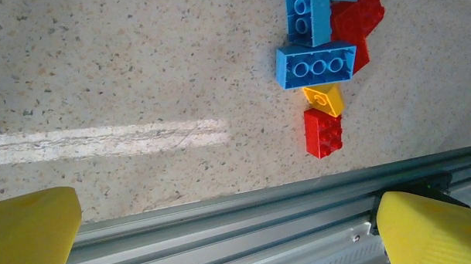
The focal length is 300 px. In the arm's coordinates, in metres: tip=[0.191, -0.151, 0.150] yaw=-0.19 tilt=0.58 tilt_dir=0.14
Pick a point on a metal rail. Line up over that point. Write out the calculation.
Metal rail: pixel (231, 218)
Going straight down, the gripper lands at: (122, 95)
Error right in the picture ≈ 0.092 m
Error up in the picture ≈ -0.145 m
Picture right, in the arm's axes = (cos(yaw), sin(yaw)) = (cos(-0.19), sin(-0.19)) = (0.982, -0.189)
Picture up, in the arm's axes = (-sin(yaw), cos(yaw)) = (0.189, 0.982)
Move = error right × picture right + error up × picture up = 0.092 × (0.982, -0.189) + (-0.145) × (0.189, 0.982) = (0.063, -0.160) m
New position = tip + move = (0.191, -0.151) + (0.063, -0.160) = (0.254, -0.311) m
Length of the move = √(0.063² + (-0.160)²) = 0.172 m
Lined up already (within 0.02 m)? 0.172 ≥ 0.02, so no
